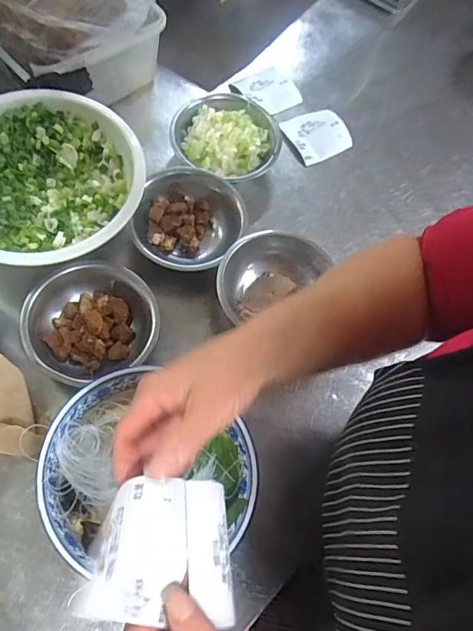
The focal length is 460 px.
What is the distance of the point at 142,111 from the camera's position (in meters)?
0.616

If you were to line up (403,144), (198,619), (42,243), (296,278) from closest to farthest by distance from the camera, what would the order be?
(198,619)
(42,243)
(296,278)
(403,144)

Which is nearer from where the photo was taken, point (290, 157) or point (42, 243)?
point (42, 243)

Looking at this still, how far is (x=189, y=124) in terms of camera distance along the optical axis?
1.885 ft

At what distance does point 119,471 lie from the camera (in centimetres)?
27.7

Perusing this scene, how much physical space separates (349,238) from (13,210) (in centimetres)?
38.2

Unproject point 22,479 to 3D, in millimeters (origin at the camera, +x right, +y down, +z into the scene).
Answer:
(-200, 153, 404)

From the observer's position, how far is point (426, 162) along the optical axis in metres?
0.652

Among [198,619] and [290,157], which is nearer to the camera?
[198,619]

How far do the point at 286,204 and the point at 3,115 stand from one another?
33.8cm

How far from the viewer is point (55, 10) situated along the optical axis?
1.721 feet

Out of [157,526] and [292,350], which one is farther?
[292,350]

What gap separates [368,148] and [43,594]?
24.90 inches

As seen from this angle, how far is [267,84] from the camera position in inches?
25.56

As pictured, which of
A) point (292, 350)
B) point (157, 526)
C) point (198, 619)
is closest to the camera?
point (198, 619)

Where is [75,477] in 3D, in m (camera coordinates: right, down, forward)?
(-0.127, 0.128, 0.344)

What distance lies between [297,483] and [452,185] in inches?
17.43

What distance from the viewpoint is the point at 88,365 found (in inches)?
17.34

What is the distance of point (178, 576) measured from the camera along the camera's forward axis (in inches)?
9.68

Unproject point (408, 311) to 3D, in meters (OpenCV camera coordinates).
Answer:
(0.134, -0.002, 0.382)

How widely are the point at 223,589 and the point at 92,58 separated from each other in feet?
1.876

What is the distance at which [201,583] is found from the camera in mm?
251

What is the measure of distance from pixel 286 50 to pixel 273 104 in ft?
0.404
